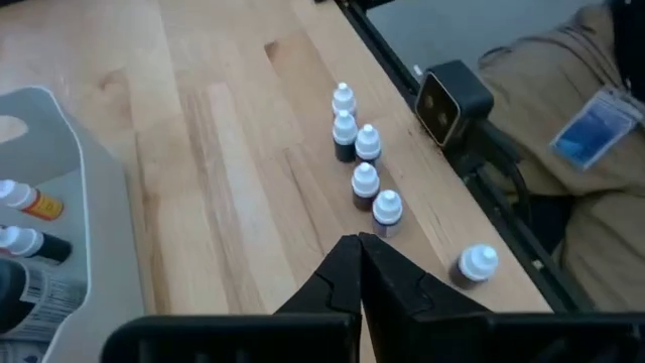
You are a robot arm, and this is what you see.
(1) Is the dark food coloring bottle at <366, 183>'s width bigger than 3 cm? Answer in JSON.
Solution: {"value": false}
